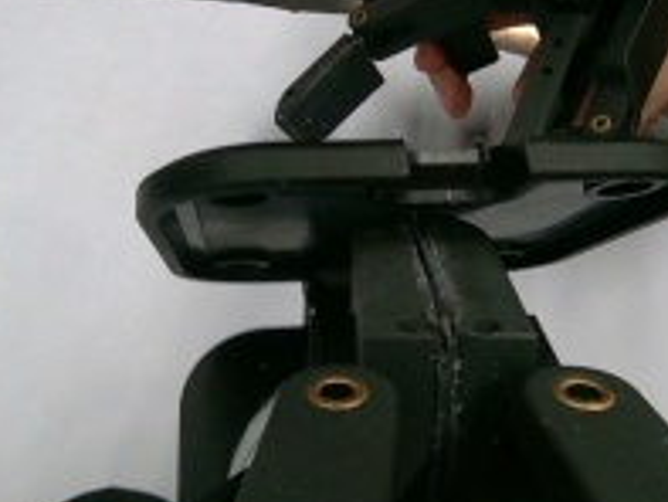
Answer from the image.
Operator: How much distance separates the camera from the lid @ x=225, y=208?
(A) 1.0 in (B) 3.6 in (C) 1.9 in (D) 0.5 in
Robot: (B) 3.6 in
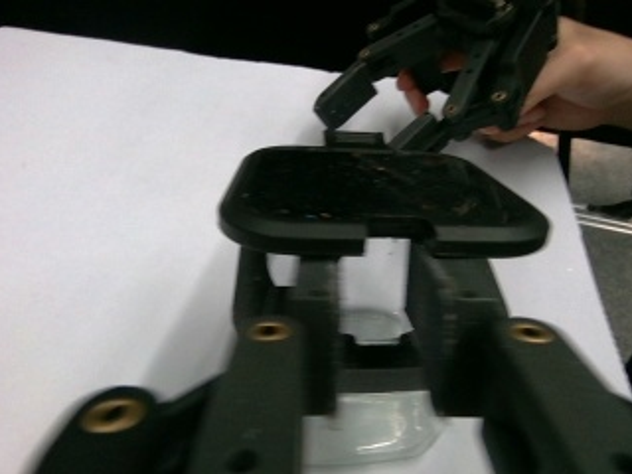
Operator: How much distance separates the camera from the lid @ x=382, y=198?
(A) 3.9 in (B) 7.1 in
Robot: (A) 3.9 in
